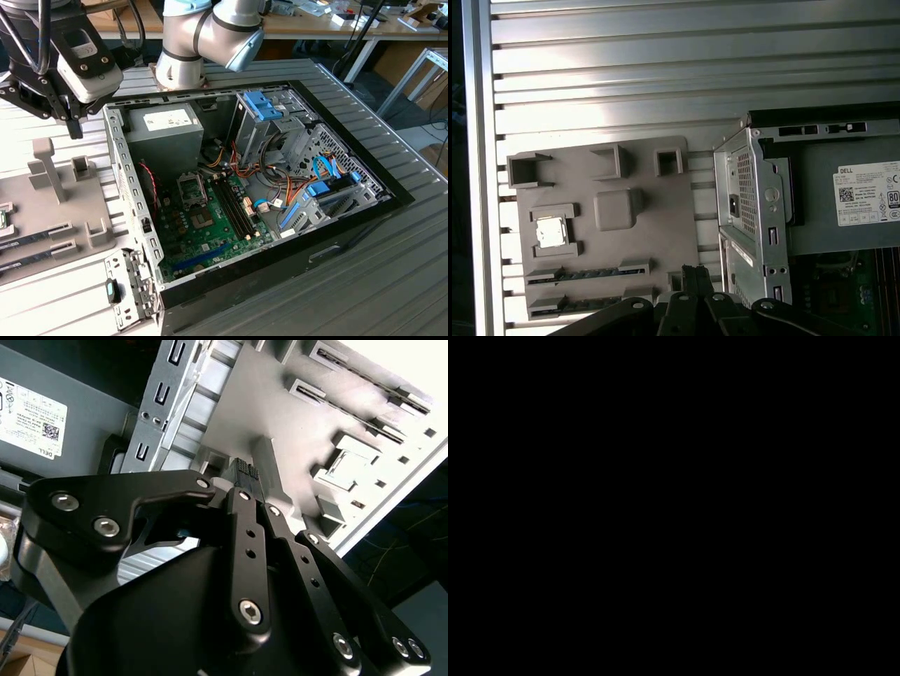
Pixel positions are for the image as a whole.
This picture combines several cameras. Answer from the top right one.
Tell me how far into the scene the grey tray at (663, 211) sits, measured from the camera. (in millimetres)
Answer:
About 347 millimetres.
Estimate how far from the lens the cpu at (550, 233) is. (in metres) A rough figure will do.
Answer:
About 0.33 metres.
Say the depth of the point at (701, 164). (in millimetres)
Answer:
About 355 millimetres.
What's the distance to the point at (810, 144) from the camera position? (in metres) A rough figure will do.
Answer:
About 0.19 metres.
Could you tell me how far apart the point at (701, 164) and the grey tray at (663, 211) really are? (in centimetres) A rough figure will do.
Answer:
About 8 centimetres.
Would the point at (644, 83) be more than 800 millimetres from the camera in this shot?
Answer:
No.
